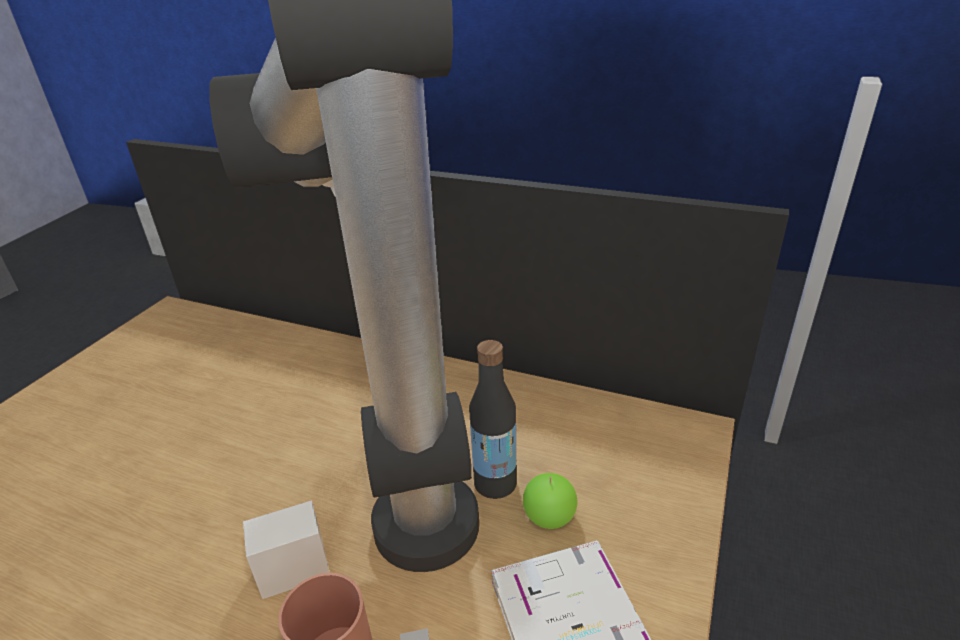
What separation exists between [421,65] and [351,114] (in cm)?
6.1

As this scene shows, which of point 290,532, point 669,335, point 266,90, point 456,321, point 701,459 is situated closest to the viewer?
point 266,90

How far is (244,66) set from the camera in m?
3.227

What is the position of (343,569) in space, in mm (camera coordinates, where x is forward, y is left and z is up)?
(779, 167, -306)

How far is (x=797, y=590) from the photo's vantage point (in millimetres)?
1613

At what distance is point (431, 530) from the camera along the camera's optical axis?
2.530 feet

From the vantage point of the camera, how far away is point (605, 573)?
28.98 inches

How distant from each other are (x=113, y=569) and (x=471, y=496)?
455 millimetres

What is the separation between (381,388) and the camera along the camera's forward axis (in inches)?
25.15

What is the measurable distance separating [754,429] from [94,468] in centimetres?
188.5

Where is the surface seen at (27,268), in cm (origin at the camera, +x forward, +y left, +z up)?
(332.1, 236.3, 26.9)

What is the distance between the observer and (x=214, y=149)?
1160mm

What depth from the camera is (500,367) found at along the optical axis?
0.767m

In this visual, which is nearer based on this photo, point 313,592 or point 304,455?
point 313,592

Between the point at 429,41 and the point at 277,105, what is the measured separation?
17.3 centimetres

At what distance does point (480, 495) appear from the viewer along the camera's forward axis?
0.868m

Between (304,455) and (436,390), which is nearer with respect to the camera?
(436,390)
